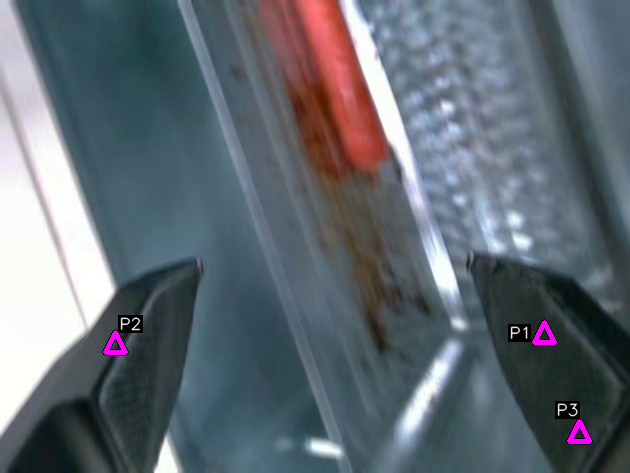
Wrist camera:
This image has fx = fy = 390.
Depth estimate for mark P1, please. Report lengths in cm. The camera is 7.1 centimeters from mark P1.
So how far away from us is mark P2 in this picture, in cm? It's roughly 6.2 centimeters from the lens.
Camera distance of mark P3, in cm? Mark P3 sits about 6.3 centimeters away.
